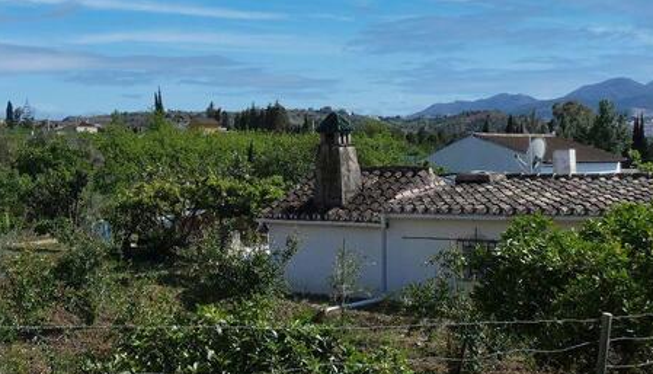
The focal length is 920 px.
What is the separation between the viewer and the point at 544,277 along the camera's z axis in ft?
26.4

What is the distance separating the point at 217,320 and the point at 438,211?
12275 mm

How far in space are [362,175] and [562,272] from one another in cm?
1357

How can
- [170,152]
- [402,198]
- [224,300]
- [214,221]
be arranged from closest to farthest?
[224,300]
[402,198]
[214,221]
[170,152]

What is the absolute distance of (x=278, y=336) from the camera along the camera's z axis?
575 centimetres

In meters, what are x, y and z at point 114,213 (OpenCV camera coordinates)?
(-5.49, 0.68, 24.18)

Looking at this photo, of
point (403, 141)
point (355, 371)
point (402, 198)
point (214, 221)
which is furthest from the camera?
point (403, 141)

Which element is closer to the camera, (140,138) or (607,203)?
(607,203)

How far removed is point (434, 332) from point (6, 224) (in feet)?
41.1

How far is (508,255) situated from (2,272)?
8.53 m

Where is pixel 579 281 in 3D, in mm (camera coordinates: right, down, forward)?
(2101, 786, 7475)

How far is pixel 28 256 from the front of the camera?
13.5 m

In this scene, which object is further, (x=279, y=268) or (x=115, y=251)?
(x=115, y=251)

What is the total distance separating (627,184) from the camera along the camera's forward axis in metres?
17.8

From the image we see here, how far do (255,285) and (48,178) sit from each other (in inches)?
641

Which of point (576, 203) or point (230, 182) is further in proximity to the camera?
point (230, 182)

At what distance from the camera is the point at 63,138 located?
42649 millimetres

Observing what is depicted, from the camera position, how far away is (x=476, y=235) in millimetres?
17634

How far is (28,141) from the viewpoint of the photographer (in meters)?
48.0

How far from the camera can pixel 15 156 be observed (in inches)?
1740

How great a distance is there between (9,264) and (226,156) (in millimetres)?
28956

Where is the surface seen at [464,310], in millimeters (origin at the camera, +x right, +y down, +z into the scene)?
(1622, 1451, 10649)

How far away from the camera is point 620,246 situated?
299 inches
